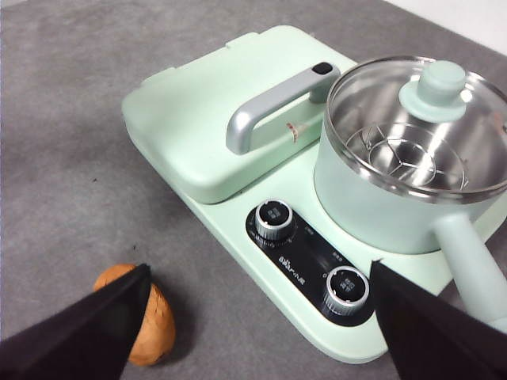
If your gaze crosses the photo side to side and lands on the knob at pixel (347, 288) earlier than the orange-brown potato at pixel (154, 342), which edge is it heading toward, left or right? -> left
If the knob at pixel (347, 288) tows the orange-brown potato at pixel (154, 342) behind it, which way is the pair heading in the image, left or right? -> right
